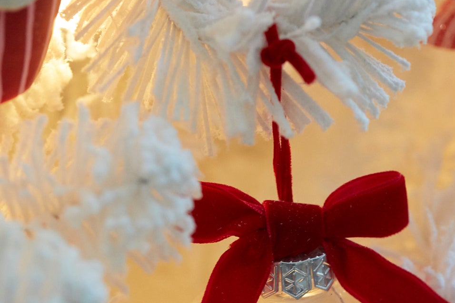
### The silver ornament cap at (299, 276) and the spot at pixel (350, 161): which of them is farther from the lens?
spot at pixel (350, 161)

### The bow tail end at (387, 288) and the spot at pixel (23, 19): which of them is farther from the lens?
bow tail end at (387, 288)

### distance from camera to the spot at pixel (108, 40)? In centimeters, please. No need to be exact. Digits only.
31

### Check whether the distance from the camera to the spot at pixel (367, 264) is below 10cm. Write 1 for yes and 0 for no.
0

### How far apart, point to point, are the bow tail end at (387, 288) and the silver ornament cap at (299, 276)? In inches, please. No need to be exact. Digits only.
1

